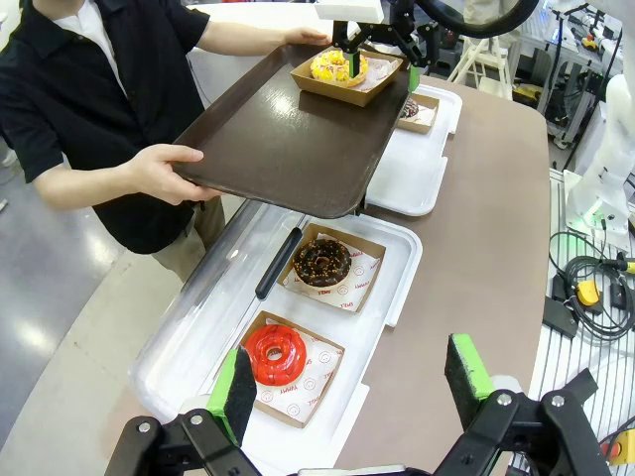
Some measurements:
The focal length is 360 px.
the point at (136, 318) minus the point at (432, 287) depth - 95.4 cm
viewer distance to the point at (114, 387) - 135.3 cm
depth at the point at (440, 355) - 52.6 cm
